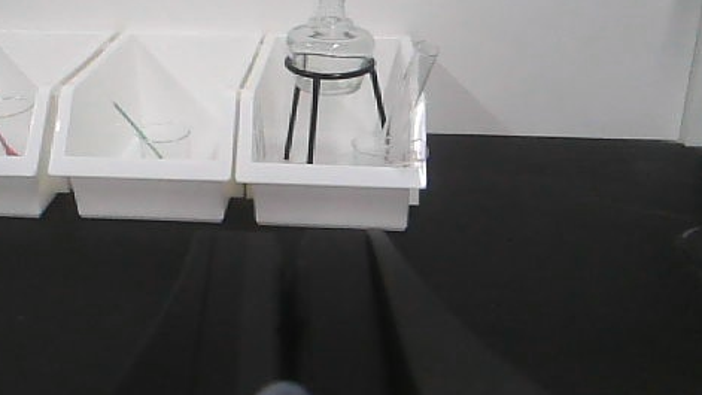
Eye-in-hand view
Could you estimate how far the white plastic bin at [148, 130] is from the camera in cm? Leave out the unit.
68.8
